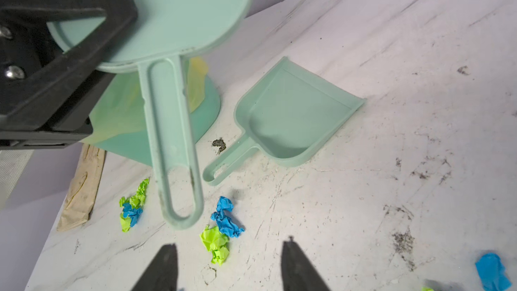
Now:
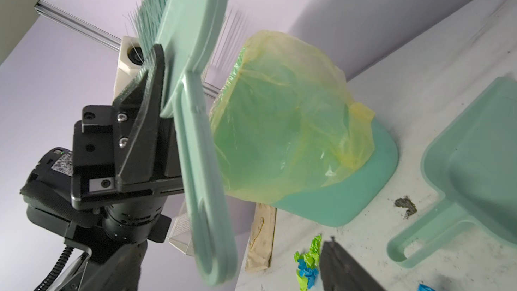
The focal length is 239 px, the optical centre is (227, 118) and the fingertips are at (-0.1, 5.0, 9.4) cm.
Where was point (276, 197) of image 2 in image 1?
[109, 134]
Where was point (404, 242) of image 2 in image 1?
[215, 168]
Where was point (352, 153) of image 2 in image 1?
[188, 98]
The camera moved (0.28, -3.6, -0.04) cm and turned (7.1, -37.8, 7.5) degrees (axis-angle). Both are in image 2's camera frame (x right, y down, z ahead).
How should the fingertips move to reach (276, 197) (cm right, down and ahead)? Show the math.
Same point in image 1: (109, 134)
Lens distortion: small, but non-square pixels can throw off triangulation
Estimated depth ≈ 34.4 cm
Right of the camera ≈ 7.2 cm
Down from the camera ≈ 10.6 cm
From the fingertips = (right, down, depth) - fingertips = (7.2, 10.6, 34.4) - (-0.1, 5.0, 9.4) = (7.3, 5.6, 25.0) cm
Between the fingers? no
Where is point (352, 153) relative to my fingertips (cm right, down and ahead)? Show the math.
Same point in image 1: (188, 98)
Lens distortion: small, but non-square pixels can throw off triangulation
Estimated depth ≈ 30.7 cm
Right of the camera ≈ 16.2 cm
Down from the camera ≈ 4.2 cm
From the fingertips = (right, down, depth) - fingertips = (16.2, 4.2, 30.7) - (-0.1, 5.0, 9.4) = (16.3, -0.8, 21.3) cm
Between the fingers? no
